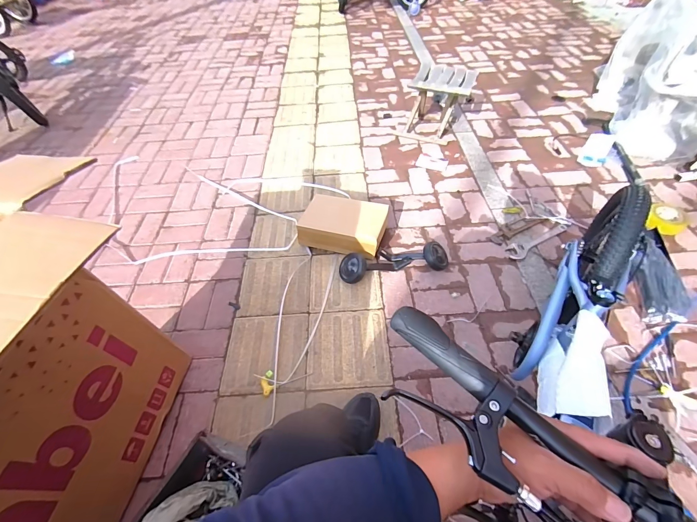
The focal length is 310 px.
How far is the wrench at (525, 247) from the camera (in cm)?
117.9
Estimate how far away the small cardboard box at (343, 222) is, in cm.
119.5
